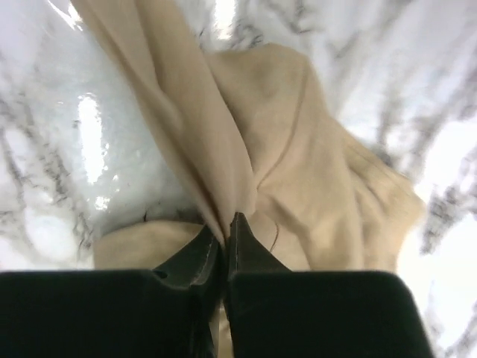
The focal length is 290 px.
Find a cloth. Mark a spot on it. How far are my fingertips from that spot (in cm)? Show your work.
Where the fingertips would meet: pixel (228, 219), depth ≈ 14.9 cm
Cloth: pixel (242, 127), depth ≈ 16.2 cm
Ahead = object depth - fingertip depth = 16.2 - 14.9 = 1.3 cm
Right of the fingertips ≈ 0.7 cm
Down from the fingertips ≈ -4.9 cm
Distance = sqrt(ahead^2 + right^2 + down^2) = sqrt(1.3^2 + 0.7^2 + (-4.9)^2) = 5.1 cm
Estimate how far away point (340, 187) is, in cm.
18.9
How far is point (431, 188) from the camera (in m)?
0.217
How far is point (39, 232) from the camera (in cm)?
17.4
